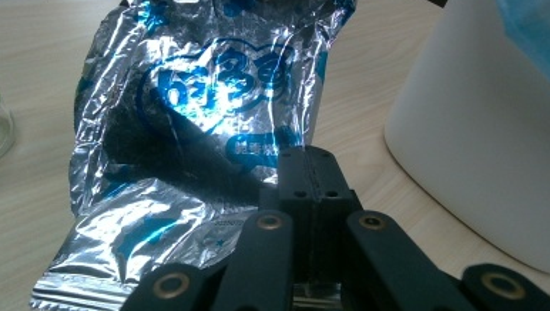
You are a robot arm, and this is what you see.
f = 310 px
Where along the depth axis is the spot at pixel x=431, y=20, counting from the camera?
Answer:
It's 499 millimeters away.
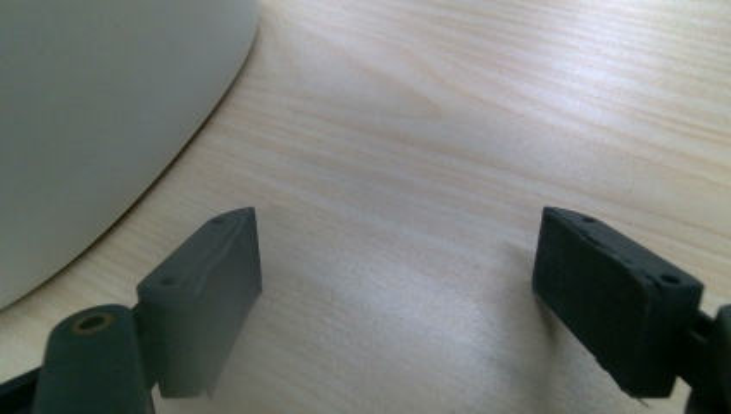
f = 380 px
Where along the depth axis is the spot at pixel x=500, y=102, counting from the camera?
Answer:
It's 143 millimeters away.
